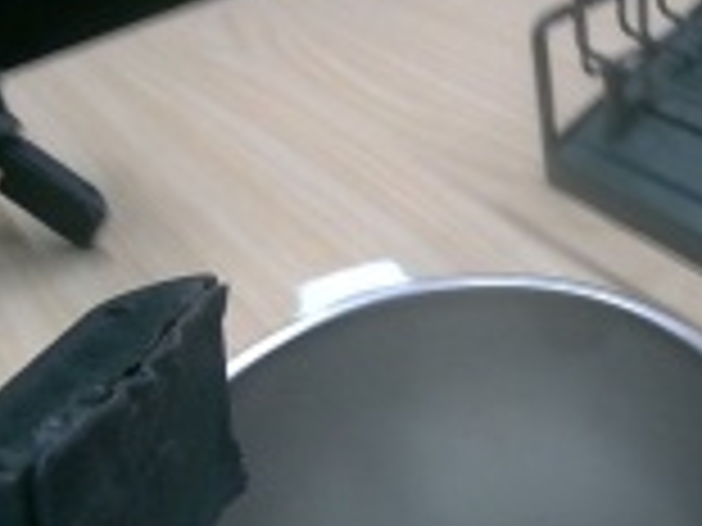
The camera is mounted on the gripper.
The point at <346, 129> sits 415 millimetres from the camera.
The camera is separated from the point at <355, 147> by 400 millimetres.
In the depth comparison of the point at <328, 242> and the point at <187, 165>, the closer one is the point at <328, 242>.
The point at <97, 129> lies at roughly 459 millimetres from the camera.
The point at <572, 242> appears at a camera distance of 322 millimetres.
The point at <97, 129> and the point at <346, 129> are 118 millimetres apart.
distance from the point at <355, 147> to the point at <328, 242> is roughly 63 millimetres
